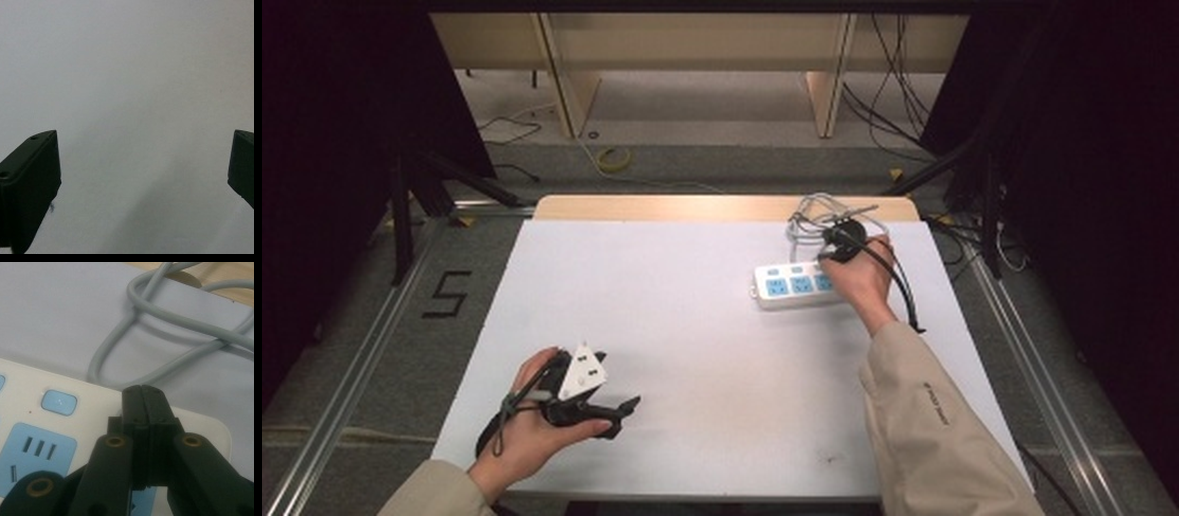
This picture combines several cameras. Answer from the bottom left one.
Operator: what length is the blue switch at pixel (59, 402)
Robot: 0.018 meters
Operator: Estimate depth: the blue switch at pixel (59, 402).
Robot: 0.122 meters
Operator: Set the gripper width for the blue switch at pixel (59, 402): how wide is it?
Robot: 0.011 meters
